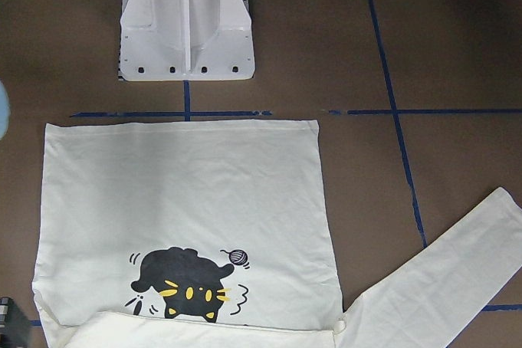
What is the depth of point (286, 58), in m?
1.068
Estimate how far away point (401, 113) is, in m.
1.019
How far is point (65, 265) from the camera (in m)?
0.849
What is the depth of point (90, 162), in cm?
93.7
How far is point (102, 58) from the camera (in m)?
1.048
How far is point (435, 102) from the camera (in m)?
1.039
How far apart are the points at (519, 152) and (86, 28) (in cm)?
88.4
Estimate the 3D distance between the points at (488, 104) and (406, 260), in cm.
40.4
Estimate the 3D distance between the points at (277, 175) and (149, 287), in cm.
30.7
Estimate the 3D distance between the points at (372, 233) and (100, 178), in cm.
48.1
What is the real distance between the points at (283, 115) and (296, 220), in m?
0.228
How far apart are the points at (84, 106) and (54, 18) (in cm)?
23.9
